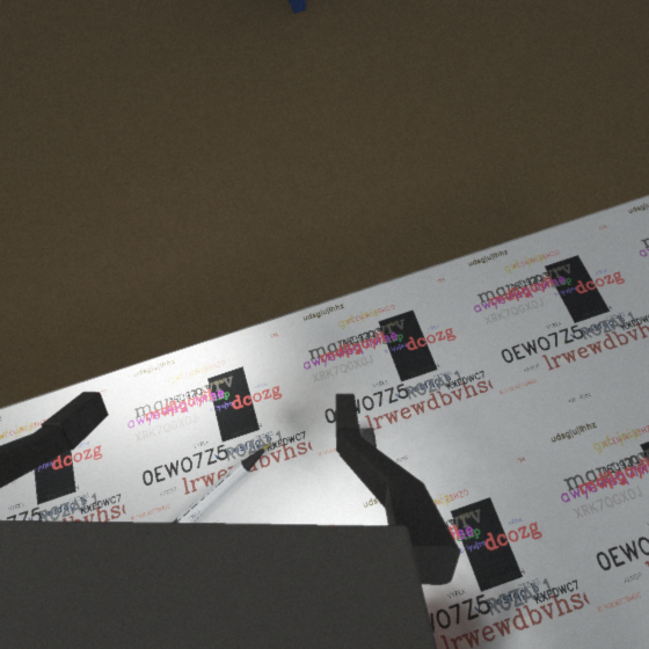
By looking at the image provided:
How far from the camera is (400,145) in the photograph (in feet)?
4.369

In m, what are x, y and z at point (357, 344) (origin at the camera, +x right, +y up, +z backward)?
(0.028, -0.017, -0.240)

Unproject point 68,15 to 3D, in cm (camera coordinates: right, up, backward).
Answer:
(-142.9, 172.7, -160.1)

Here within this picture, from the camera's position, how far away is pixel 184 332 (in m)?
1.191

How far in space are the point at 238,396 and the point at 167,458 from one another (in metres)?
0.072

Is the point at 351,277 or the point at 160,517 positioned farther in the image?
the point at 351,277

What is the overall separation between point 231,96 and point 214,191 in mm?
539

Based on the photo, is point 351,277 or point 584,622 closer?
point 584,622

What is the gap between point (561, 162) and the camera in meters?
1.276

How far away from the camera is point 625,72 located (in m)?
1.361

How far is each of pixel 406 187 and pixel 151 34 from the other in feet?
5.353

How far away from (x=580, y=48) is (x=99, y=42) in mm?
2480

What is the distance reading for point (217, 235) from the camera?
50.25 inches

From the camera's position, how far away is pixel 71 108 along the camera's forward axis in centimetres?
146.3

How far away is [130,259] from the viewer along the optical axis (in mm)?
1271

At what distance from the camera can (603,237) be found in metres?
0.250

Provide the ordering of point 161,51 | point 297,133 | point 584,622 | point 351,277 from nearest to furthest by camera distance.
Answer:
1. point 584,622
2. point 351,277
3. point 297,133
4. point 161,51
